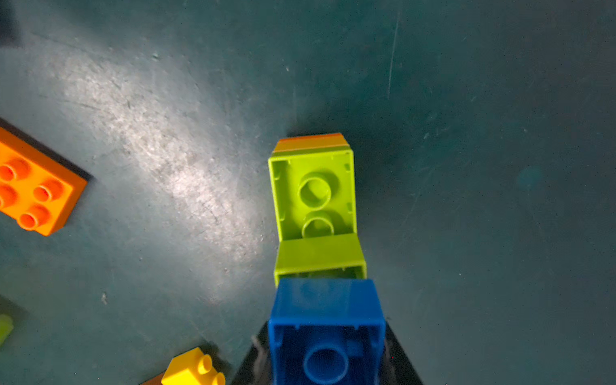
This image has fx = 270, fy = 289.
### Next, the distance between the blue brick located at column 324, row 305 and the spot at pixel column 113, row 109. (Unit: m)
0.138 metres.

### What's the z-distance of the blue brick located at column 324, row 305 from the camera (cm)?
7.7 centimetres.

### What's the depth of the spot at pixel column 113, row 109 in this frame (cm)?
14.0 centimetres.

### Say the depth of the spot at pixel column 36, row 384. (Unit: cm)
19.4 centimetres.

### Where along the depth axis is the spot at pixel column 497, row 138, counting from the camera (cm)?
14.5 centimetres.

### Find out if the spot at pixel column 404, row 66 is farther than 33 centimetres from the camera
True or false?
False.

